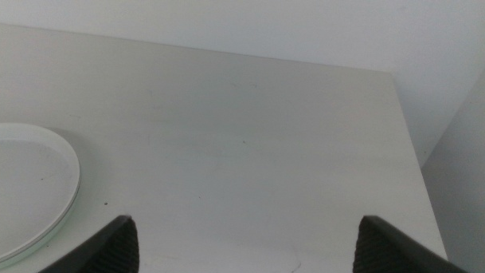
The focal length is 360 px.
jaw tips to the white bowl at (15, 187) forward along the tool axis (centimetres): 25.8
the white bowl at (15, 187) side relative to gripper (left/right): left
